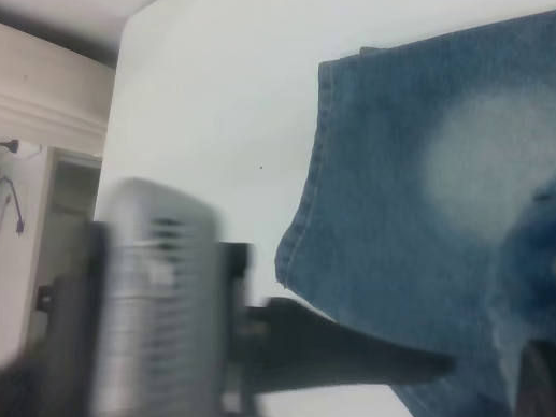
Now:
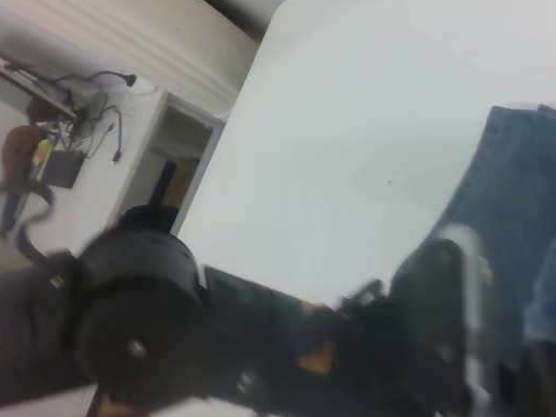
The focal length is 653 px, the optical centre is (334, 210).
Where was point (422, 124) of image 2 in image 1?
[277, 99]
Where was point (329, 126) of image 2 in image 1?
[196, 128]
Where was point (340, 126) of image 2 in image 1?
[205, 125]
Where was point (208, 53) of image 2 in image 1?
[66, 93]
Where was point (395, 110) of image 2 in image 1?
[250, 93]
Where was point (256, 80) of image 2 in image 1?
[119, 105]
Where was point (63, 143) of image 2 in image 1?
out of view
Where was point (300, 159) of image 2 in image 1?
[177, 170]
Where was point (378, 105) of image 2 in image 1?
[234, 94]
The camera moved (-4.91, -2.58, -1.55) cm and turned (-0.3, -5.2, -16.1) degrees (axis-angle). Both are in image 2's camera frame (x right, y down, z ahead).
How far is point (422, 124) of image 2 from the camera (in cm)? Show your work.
In image 1: (277, 99)
Lens distortion: small
Without the rotation = (277, 99) rotated by (0.3, 5.2, 16.1) degrees = (369, 93)
Parallax in x = 369 - 422 = -53 px
Pixels from centre = 369 - 334 = 35 px
Depth = (focal length * move right - pixels from centre * move ahead) / parallax = (653 * (-4.91) - 35 * (-1.55)) / (-53) = (-3206.23 - (-54.25)) / (-53) = -3151.98 / (-53) = 59.5 cm
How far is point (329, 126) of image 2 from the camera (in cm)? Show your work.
In image 1: (196, 128)
Lens distortion: small
Without the rotation = (196, 128) rotated by (0.3, 5.2, 16.1) degrees = (284, 99)
Parallax in x = 284 - 329 = -45 px
Pixels from centre = 284 - 334 = -50 px
Depth = (focal length * move right - pixels from centre * move ahead) / parallax = (653 * (-4.91) - (-50) * (-1.55)) / (-45) = (-3206.23 - 77.5) / (-45) = -3283.73 / (-45) = 73.0 cm
